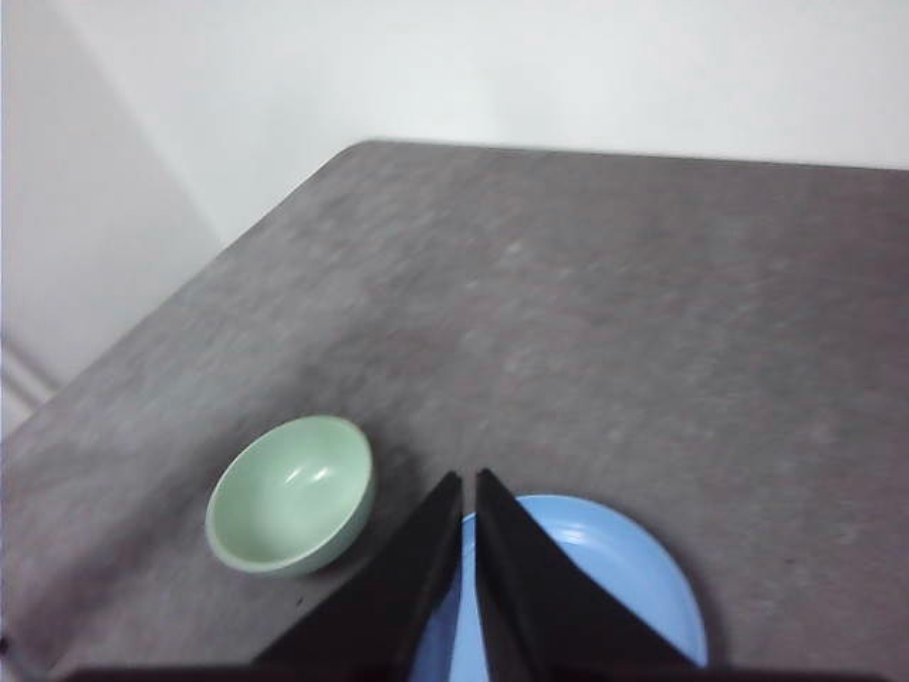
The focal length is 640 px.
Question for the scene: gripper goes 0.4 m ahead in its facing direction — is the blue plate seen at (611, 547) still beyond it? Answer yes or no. no
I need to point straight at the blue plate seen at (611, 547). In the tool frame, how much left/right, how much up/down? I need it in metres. 0.099 m right, 0.219 m down
